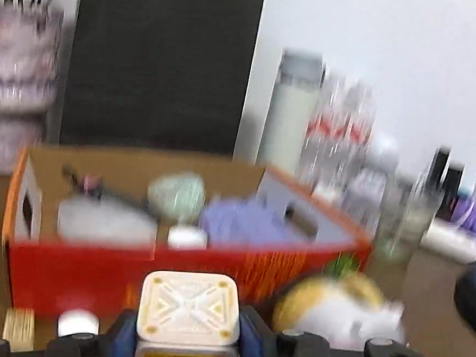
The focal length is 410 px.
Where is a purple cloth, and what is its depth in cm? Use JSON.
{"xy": [242, 220], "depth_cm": 46.1}
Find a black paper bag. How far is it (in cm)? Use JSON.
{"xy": [161, 65], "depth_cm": 52.3}
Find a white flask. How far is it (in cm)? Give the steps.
Position in the image: (291, 114)
Edge pixels: (269, 105), (311, 116)
Size in pixels = sqrt((311 - 269)^2 + (116 - 105)^2) = 43 px
Physical size: about 6.3 cm
Distance = focal length * physical size / size in pixels = 410 * 6.3 / 43 = 60.1 cm
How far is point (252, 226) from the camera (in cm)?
45.4
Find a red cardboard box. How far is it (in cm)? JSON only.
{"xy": [85, 272], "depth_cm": 27.1}
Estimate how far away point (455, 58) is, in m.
0.722
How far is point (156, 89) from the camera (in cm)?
53.4
